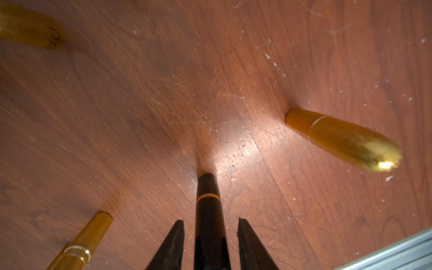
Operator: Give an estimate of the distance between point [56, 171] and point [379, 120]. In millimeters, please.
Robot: 297 millimeters.
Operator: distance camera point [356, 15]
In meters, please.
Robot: 0.109 meters.
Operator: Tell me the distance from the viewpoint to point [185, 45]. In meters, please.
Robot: 0.109 meters.
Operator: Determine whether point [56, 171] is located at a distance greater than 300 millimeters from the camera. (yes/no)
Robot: No.
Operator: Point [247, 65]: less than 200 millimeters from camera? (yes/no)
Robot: Yes.
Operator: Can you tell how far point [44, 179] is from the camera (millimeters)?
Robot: 140 millimeters.
